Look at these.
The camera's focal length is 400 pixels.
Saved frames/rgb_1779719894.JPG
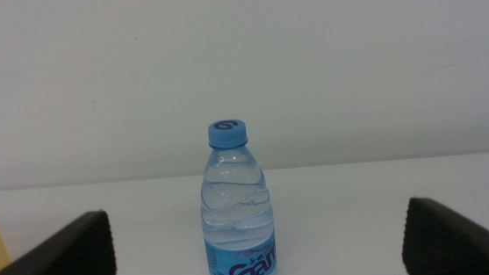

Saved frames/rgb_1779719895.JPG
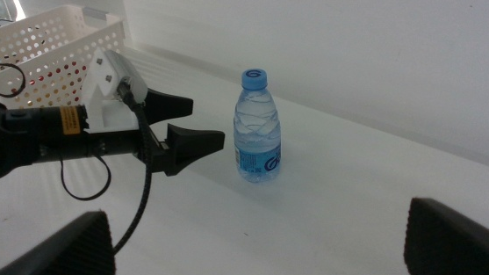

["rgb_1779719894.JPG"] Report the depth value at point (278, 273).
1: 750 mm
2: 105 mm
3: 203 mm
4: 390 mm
4
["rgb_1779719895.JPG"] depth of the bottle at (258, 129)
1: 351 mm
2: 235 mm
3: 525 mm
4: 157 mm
3
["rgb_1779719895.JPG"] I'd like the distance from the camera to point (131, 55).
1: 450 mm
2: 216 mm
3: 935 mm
3
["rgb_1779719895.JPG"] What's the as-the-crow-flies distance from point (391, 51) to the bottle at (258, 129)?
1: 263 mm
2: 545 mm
1
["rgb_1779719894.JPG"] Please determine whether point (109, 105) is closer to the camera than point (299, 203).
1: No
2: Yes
1
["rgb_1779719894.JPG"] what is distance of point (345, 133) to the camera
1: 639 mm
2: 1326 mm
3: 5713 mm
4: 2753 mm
1
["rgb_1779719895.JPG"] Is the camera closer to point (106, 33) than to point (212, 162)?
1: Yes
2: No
2
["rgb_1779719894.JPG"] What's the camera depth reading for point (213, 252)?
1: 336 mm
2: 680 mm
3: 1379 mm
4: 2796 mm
1
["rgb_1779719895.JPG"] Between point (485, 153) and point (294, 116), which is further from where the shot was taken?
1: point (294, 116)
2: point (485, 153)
1
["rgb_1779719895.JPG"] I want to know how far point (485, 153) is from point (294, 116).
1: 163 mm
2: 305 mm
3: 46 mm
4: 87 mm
2
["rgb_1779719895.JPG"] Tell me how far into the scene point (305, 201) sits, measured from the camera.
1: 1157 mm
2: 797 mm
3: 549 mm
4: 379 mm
3
